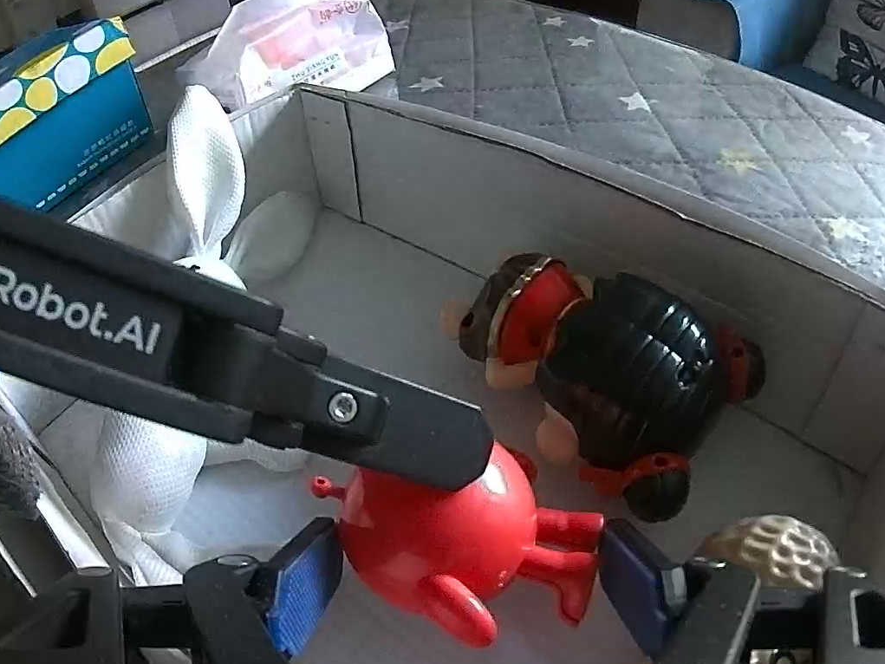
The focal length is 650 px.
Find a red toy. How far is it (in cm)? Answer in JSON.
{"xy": [433, 551], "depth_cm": 12.3}
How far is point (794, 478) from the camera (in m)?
0.197
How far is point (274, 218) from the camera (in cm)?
28.7
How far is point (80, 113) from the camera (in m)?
0.338
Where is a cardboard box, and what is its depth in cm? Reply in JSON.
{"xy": [58, 108], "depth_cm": 32.3}
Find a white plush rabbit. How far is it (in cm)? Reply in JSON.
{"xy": [145, 472], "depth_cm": 17.6}
